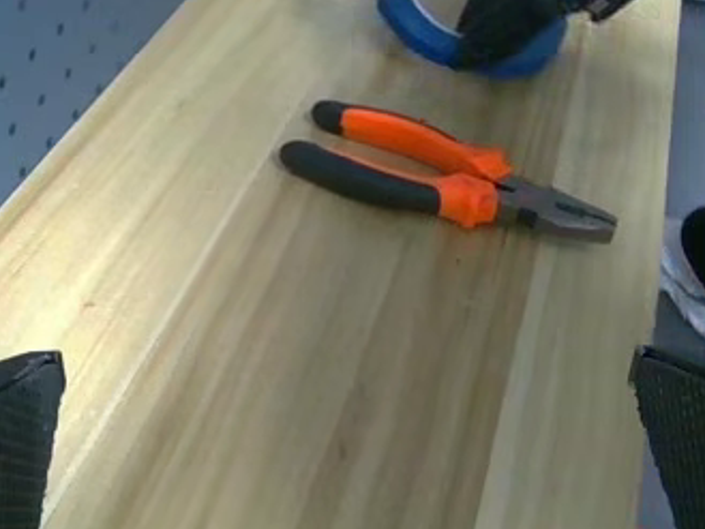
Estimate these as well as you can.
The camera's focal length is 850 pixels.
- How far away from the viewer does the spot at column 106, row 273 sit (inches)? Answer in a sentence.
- The photo places the spot at column 106, row 273 at a depth of 14.3 in.
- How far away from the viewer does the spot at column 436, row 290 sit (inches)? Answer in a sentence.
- The photo places the spot at column 436, row 290 at a depth of 15.0 in.
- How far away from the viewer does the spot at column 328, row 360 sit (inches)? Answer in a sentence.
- The photo places the spot at column 328, row 360 at a depth of 13.7 in.
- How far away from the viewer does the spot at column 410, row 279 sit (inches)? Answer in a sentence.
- The photo places the spot at column 410, row 279 at a depth of 15.1 in.
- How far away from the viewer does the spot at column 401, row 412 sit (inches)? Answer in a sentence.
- The photo places the spot at column 401, row 412 at a depth of 13.1 in.
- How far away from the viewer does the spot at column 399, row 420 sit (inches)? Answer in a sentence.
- The photo places the spot at column 399, row 420 at a depth of 13.0 in.
